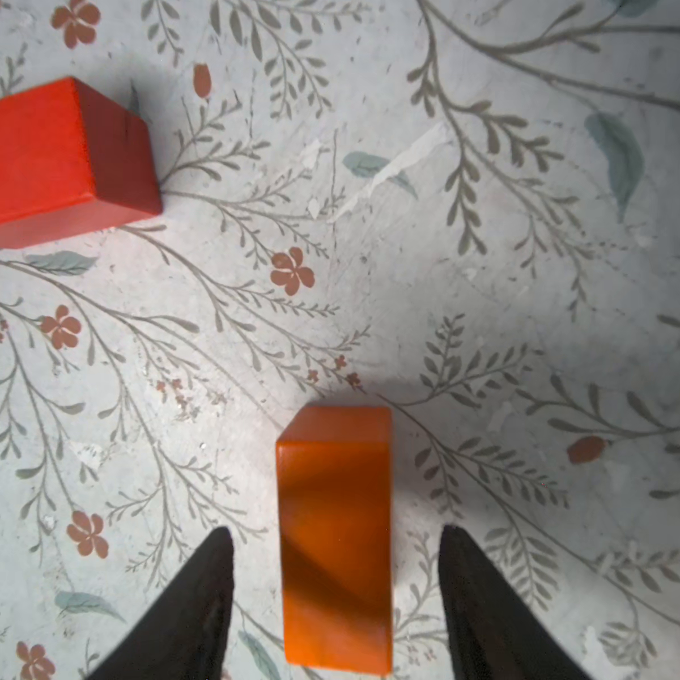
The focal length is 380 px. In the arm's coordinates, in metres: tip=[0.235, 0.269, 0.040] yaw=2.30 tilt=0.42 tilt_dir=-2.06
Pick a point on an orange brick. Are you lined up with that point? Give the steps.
Orange brick: at (336, 536)
Where the gripper would land: (345, 544)
Gap right in the image ≈ -0.002 m
Gap up in the image ≈ 0.002 m
Image right, in the arm's axes = (cos(yaw), sin(yaw)) = (cos(2.30), sin(2.30)) = (-0.666, 0.746)
Image up, in the arm's axes = (-sin(yaw), cos(yaw)) = (-0.746, -0.666)
Move = gap right · image right + gap up · image up = -0.002 · (-0.666, 0.746) + 0.002 · (-0.746, -0.666) = (0.000, -0.003) m
Target = tip + move = (0.235, 0.269) + (0.000, -0.003) = (0.235, 0.266) m
Distance to move = √(0.000² + (-0.003)²) = 0.003 m
Lined up (within 0.02 m)? 0.003 < 0.02, so yes
